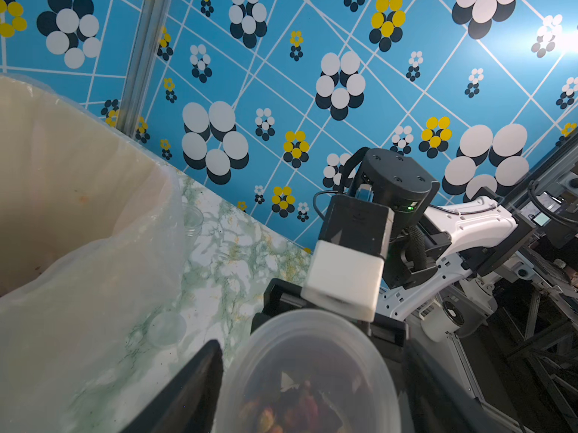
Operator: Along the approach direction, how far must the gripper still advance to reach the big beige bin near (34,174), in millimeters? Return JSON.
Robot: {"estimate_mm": 217}
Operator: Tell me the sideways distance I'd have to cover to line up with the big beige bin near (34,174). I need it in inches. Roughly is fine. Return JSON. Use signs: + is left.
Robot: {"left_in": 13}
